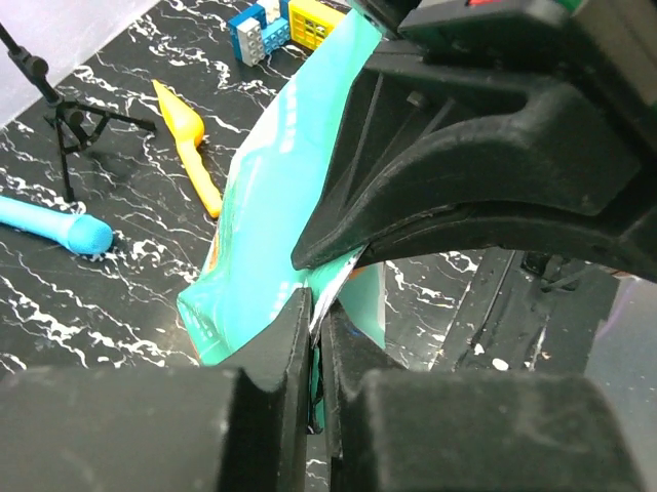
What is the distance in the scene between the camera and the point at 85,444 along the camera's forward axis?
1.17 inches

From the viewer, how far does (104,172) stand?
568 mm

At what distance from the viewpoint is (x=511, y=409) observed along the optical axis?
3.2 centimetres

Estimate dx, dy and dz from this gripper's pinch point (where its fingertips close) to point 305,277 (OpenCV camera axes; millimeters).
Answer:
(-4, -7, 13)

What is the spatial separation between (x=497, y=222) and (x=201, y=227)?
0.481 m

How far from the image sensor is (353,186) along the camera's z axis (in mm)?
134

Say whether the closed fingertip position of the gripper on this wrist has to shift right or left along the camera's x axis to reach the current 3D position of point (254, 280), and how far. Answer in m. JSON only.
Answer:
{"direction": "left", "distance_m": 0.027}

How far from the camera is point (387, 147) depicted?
5.09 inches

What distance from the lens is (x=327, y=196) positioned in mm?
156

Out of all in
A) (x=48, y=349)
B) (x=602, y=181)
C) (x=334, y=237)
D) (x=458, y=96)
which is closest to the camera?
(x=602, y=181)

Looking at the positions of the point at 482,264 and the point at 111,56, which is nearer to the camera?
the point at 482,264

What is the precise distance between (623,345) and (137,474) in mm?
585

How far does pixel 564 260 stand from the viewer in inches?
20.02

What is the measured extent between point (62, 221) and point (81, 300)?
0.099 metres

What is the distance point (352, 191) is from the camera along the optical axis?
13.5 cm

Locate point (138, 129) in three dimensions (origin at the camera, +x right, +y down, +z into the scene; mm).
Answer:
(-276, -181, 603)

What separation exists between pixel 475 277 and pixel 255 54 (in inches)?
19.17

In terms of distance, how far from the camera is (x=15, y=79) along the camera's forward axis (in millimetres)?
595

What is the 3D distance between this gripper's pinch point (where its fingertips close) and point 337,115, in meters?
0.083

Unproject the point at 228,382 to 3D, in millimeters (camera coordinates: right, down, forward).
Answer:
(-9, 13, 38)

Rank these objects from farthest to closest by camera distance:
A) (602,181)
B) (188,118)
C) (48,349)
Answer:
(188,118), (48,349), (602,181)

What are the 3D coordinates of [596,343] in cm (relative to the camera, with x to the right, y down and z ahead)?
(32.7, 11.2, 47.0)

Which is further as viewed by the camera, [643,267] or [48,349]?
[48,349]

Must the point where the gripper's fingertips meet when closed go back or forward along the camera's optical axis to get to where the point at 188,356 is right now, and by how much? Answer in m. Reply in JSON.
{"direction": "forward", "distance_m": 0.308}

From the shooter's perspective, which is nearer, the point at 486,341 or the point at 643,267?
the point at 643,267

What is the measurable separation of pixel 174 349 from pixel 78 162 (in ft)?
1.057
